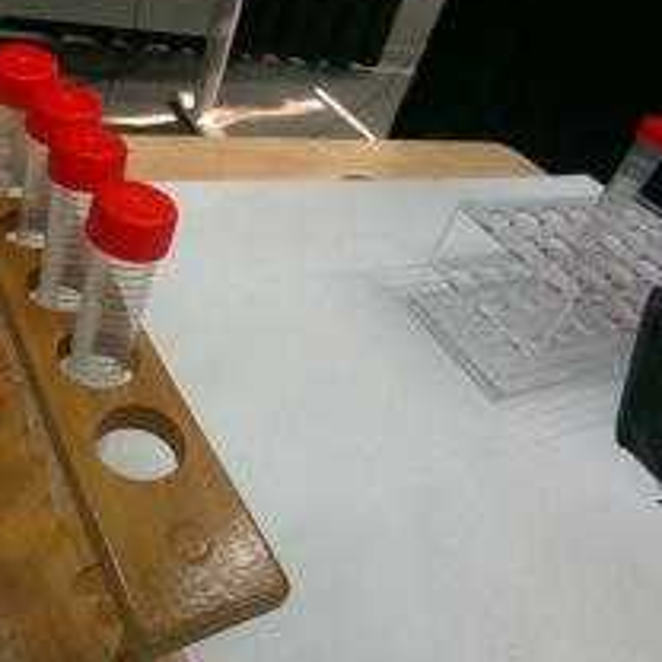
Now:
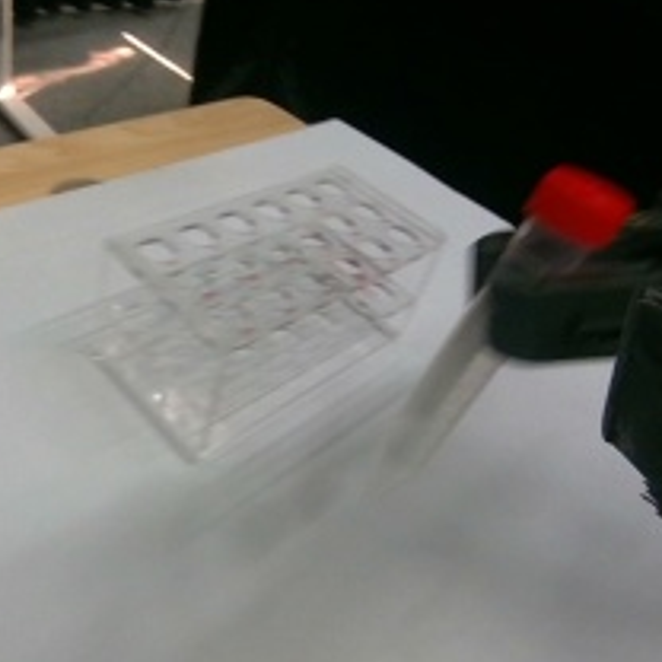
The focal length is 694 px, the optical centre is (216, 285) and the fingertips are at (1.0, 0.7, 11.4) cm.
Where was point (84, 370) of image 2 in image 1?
[401, 312]
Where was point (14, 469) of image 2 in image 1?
[346, 365]
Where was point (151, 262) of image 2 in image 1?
[501, 225]
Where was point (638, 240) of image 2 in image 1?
out of view
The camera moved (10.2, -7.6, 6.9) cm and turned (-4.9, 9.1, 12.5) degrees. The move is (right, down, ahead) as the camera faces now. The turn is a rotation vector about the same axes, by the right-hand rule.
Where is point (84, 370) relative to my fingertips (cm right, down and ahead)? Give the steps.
In image 1: (401, 312)
Lens distortion: small
Without the rotation = (401, 312) rotated by (4.9, -9.1, -12.5) degrees = (283, 225)
Disparity in x = 283 - 84 = 199 px
Pixels from centre = 283 - 216 = 67 px
Depth = (focal length * move right - pixels from centre * move ahead) / disparity = (694 * 10.2 - 67 * 6.9) / 199 = (7078.8 - 462.3) / 199 = 6616.5 / 199 = 33.2 cm
Right of the camera = (x - centre x) * depth / focal length = (84 - 216) * 33.2 / 694 = -6.3 cm
Down from the camera = (y - centre y) * depth / focal length = (370 - 285) * 33.2 / 694 = 4.1 cm
Offset = (right, down, depth) - fingertips = (-6.3, 4.1, 33.2) - (1.0, 0.7, 11.4) = (-7.3, 3.4, 21.8) cm
Would closing now pinch that exact spot? no
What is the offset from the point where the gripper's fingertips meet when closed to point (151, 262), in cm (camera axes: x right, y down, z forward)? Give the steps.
In image 1: (501, 225)
Lens distortion: small
Without the rotation = (501, 225) rotated by (4.9, -9.1, -12.5) degrees = (358, 123)
Disparity in x = 358 - 151 = 207 px
Pixels from centre = 358 - 216 = 142 px
Depth = (focal length * move right - pixels from centre * move ahead) / disparity = (694 * 10.2 - 142 * 6.9) / 207 = (7078.8 - 979.8) / 207 = 6099 / 207 = 29.5 cm
Right of the camera = (x - centre x) * depth / focal length = (151 - 216) * 29.5 / 694 = -2.8 cm
Down from the camera = (y - centre y) * depth / focal length = (262 - 285) * 29.5 / 694 = -1.0 cm
Offset = (right, down, depth) - fingertips = (-2.8, -1.0, 29.5) - (1.0, 0.7, 11.4) = (-3.8, -1.7, 18.1) cm
Would closing now pinch that exact spot? no
